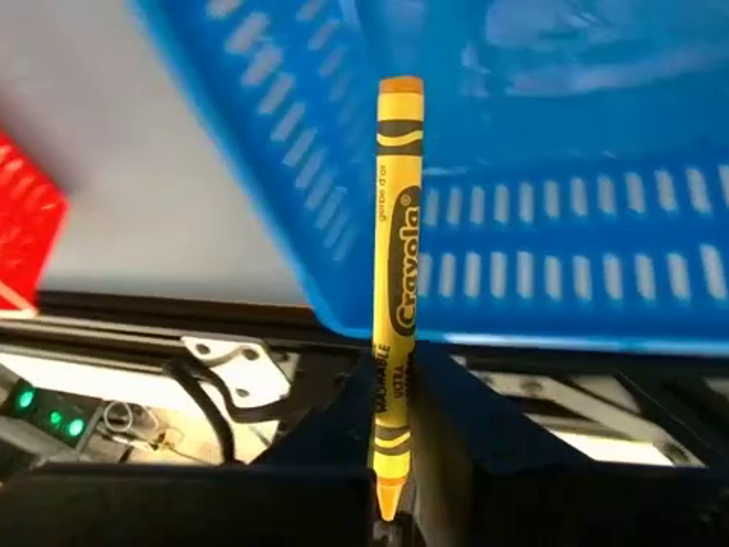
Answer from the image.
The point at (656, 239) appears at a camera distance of 132 mm.
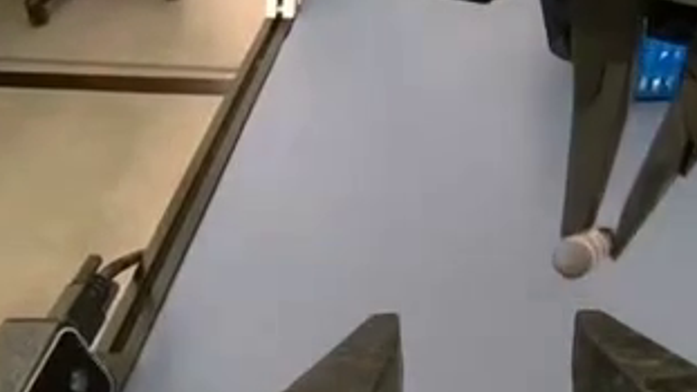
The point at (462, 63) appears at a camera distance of 461 mm.
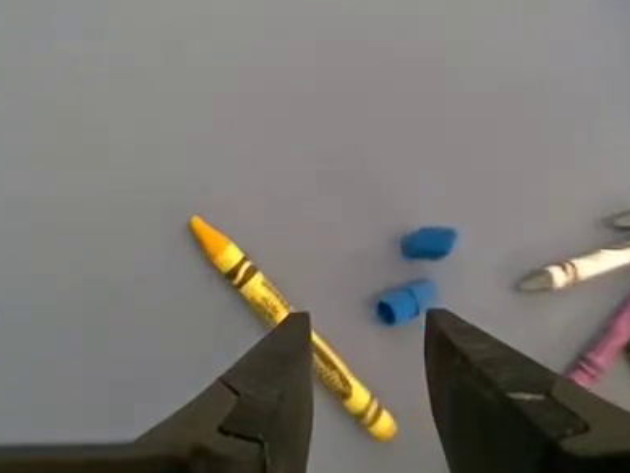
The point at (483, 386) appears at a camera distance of 76 mm.
